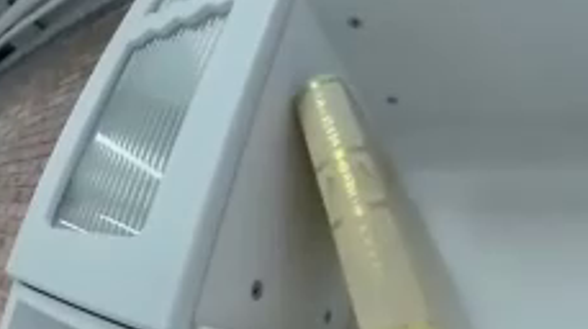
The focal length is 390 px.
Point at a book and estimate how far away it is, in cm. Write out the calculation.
Location: (373, 227)
Edge pixels: (332, 232), (393, 214)
Size in the image = √((393 − 332)² + (232 − 214)²) = 64 px
True size ≈ 4.1 cm
Distance = focal length × true size / size in the image = 390 × 4.1 / 64 = 25.0 cm
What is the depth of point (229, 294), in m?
0.256
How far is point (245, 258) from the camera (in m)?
0.269
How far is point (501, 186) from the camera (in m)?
0.413
